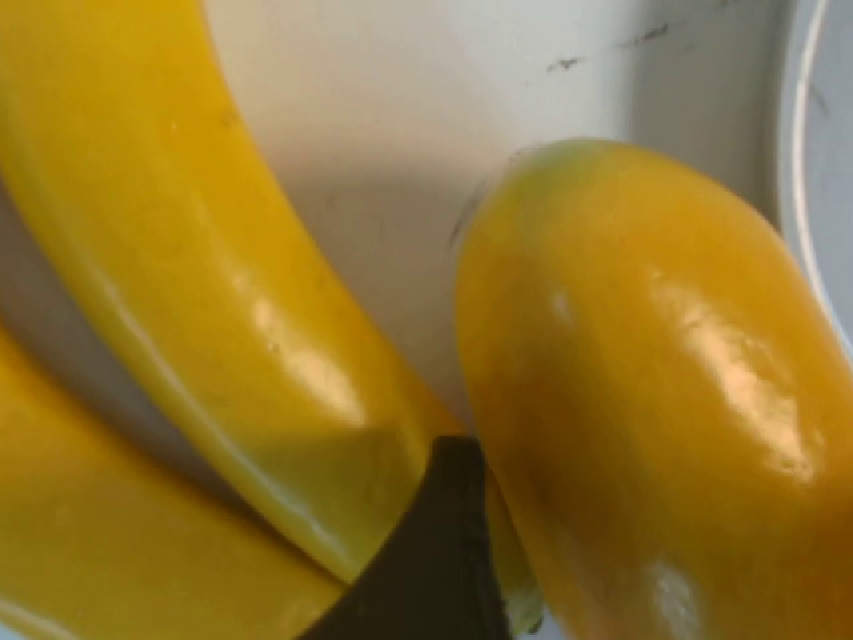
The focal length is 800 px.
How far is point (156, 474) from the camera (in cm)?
14.1
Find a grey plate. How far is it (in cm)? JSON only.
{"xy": [813, 152], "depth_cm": 15.2}
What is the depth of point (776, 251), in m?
0.11
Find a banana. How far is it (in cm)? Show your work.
Location: (143, 187)
Endpoints: (101, 336), (295, 215)
Size in the image = sqrt((295 - 101)**2 + (336 - 215)**2) = 229 px
Physical size ~ 3.5 cm
Distance = focal length * physical size / size in the image = 800 * 3.5 / 229 = 12.2 cm
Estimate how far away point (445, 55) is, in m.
0.15
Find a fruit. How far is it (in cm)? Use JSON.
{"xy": [656, 367], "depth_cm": 9.7}
